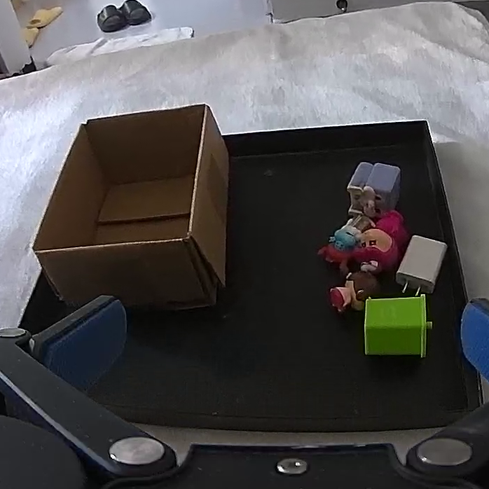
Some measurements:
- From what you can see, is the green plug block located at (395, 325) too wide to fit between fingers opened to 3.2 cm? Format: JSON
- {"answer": true}
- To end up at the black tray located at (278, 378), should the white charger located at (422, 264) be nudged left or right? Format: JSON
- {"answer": "left"}
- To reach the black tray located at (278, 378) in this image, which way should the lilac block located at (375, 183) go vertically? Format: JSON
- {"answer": "down"}
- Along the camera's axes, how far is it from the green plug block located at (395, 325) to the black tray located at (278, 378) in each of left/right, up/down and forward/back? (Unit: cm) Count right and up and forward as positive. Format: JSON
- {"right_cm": -9.0, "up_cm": -5.3, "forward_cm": 2.5}
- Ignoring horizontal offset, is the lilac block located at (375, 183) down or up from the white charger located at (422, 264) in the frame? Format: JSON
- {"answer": "up"}
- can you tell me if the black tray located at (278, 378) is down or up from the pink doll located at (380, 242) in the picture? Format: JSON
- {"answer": "down"}
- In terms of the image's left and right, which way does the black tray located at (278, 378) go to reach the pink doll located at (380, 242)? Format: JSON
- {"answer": "right"}
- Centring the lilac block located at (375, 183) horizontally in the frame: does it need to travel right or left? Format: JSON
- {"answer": "left"}
